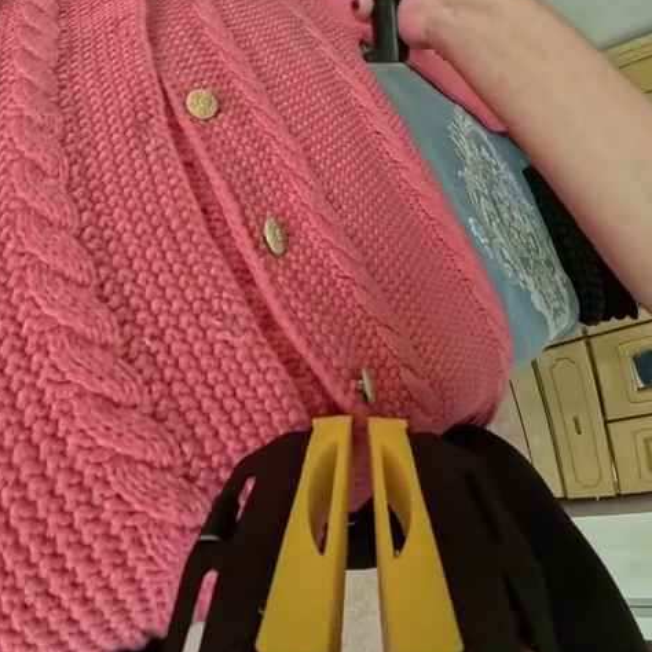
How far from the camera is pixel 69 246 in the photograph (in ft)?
0.437

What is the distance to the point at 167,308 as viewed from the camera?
15.0cm

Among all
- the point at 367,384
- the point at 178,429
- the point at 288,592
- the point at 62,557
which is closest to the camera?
the point at 288,592

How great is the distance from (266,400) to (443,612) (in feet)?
0.371

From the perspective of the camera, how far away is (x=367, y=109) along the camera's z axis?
298 mm

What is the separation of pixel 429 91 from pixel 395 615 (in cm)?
53.4

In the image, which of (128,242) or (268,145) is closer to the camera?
(128,242)

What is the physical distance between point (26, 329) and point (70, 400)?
0.102 feet

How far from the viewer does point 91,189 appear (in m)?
0.148

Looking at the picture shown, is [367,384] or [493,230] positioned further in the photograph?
[493,230]

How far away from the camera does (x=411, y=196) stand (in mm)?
297

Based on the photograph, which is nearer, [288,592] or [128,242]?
[288,592]

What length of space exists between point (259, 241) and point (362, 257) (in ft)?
0.219

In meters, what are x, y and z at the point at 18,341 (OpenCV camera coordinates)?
(-0.106, -0.002, 0.112)

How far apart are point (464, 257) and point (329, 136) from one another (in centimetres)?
14.3

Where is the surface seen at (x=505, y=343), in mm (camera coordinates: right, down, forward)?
(158, 9, 322)

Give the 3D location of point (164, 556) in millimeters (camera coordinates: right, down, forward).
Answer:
(-59, 76, 112)

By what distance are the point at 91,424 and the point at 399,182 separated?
0.262 meters

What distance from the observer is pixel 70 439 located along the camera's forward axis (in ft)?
0.357

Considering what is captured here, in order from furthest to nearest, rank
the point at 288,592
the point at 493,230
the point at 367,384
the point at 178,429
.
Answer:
the point at 493,230, the point at 367,384, the point at 178,429, the point at 288,592

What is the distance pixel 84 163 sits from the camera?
150mm

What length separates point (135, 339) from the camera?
0.137 meters

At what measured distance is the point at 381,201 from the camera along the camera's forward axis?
0.873ft
